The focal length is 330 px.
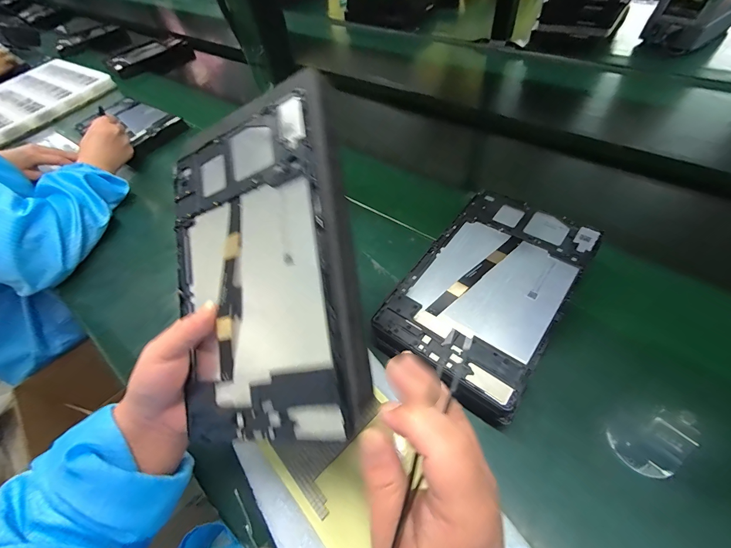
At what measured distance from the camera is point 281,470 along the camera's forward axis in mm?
301

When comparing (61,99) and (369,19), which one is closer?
(61,99)

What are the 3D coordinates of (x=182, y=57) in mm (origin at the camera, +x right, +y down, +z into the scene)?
(-602, -709, 1074)

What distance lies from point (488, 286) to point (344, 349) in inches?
8.13

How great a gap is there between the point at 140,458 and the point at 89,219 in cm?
43.0

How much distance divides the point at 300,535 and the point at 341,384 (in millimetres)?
177

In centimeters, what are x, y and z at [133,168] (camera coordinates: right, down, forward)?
(-47.7, -21.7, 67.3)

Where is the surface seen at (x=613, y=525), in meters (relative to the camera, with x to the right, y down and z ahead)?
(0.203, 0.205, 0.267)

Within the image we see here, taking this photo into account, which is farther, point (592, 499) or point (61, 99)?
point (61, 99)

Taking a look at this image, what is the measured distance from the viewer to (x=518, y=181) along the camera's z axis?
31.92 inches

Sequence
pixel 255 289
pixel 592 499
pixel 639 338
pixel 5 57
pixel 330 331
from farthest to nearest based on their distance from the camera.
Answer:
pixel 5 57 > pixel 639 338 > pixel 592 499 > pixel 255 289 > pixel 330 331

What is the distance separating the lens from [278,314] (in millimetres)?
230

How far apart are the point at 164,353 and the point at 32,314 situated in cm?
53.9

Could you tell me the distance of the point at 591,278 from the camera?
0.418 m

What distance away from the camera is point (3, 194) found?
43.7 cm

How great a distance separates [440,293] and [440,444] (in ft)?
0.707

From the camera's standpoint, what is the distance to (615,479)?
0.916 ft

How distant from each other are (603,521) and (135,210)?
2.411 feet

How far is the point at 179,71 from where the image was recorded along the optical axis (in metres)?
1.089

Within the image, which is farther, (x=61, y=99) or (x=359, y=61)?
(x=359, y=61)

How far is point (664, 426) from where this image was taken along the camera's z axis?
26.7cm

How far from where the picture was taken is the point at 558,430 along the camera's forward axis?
30.6 cm

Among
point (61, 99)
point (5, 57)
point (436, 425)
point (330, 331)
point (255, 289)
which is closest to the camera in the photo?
point (436, 425)
